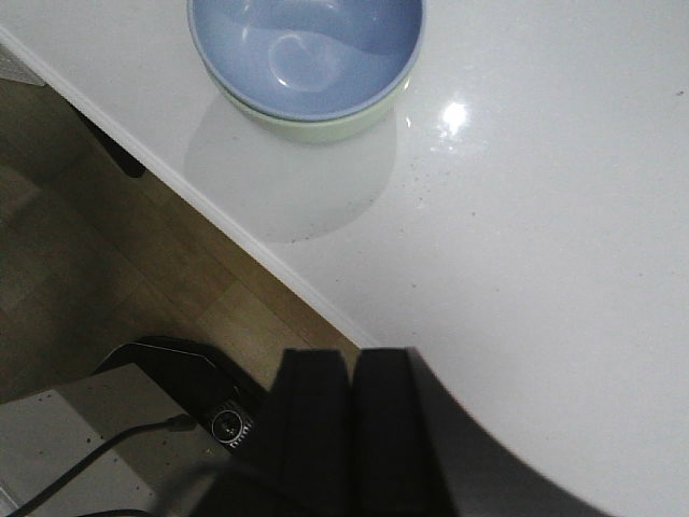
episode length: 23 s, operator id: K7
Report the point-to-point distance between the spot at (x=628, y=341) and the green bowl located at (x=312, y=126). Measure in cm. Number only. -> 22.0
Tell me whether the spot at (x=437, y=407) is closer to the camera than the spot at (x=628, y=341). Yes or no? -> yes
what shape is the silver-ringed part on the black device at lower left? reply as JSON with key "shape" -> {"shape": "round"}
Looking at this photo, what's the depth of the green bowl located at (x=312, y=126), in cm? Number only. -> 29.7
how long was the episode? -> 23 s
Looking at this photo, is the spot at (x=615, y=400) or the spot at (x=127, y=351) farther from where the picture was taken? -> spot at (x=127, y=351)
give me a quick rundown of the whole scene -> A blue bowl sits in a pale green one near the edge of a shiny white surface, with a bright light reflection beside them. Brown wood-look flooring shows below the edge on the left. Dark gripper fingers stick up from the bottom, with a black device and a cable at lower left.
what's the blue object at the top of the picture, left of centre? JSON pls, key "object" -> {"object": "bowl"}
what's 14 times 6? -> 14 times 6 is 84.
